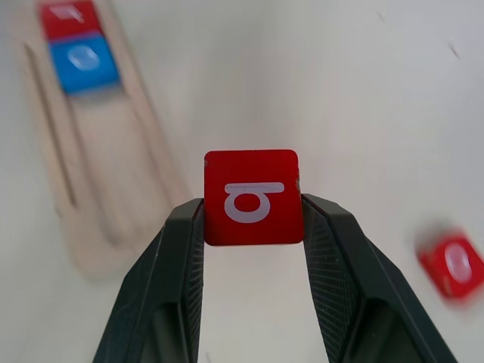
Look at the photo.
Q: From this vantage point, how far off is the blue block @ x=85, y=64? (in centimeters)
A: 17.3 cm.
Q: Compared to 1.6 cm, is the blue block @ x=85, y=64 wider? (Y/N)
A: Y.
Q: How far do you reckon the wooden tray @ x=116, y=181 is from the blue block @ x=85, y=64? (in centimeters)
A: 7.3 cm.
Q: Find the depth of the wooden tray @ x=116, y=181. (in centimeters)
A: 16.3 cm.
